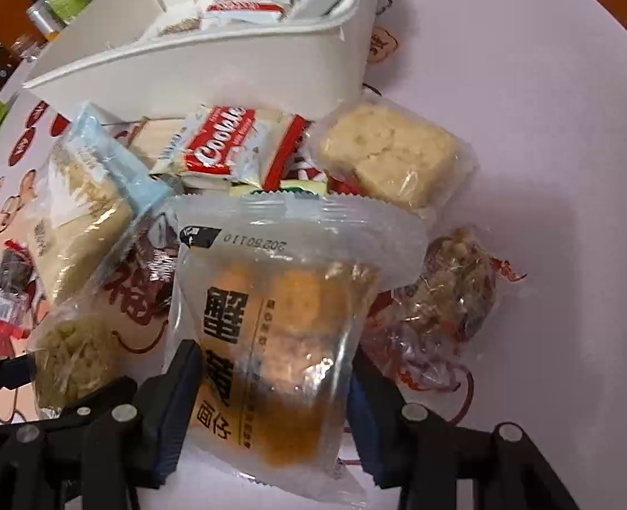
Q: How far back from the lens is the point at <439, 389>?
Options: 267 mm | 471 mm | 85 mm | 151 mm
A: 151 mm
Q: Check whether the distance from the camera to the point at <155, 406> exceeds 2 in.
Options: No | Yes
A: Yes
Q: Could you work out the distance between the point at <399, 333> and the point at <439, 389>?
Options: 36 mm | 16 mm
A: 36 mm
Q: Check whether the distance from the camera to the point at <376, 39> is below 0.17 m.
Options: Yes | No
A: No
